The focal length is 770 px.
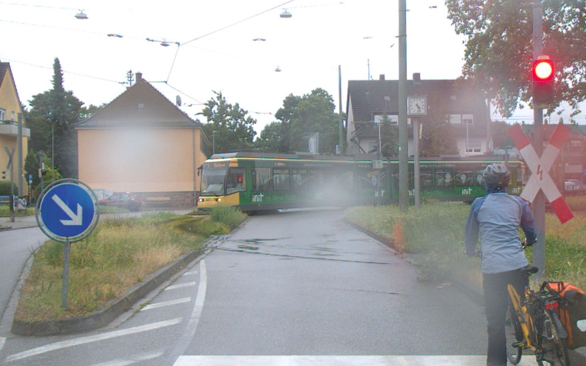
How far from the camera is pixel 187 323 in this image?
28.6ft

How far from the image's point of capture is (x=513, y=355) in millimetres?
5900

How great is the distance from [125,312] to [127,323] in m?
0.43

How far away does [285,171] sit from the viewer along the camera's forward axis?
44.0m

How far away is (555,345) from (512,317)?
1.92 ft

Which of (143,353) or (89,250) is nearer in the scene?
(143,353)

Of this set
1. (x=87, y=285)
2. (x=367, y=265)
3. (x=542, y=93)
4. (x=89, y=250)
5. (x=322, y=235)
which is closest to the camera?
(x=87, y=285)

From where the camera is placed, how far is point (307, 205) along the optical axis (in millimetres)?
45604

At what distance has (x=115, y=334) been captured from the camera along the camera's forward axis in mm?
8423

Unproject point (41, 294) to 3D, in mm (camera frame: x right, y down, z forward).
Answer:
(-3216, 1361, 10000)

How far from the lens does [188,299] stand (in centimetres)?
1030

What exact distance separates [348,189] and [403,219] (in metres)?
28.1

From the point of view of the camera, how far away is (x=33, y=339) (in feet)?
27.3

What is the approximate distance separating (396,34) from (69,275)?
18.0 meters

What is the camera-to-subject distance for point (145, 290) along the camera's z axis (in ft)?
35.4

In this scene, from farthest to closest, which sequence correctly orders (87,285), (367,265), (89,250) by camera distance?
(367,265) → (89,250) → (87,285)

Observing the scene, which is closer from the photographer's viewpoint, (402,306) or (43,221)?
(43,221)

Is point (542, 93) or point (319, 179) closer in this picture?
point (542, 93)

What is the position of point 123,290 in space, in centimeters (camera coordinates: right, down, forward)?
(-216, 130, 990)

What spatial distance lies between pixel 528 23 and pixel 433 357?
29.4 meters

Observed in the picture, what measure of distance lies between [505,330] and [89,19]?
3320 cm

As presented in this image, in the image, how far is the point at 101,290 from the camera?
31.1 feet

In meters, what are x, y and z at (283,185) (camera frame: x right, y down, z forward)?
(-0.50, 0.12, 43.96)
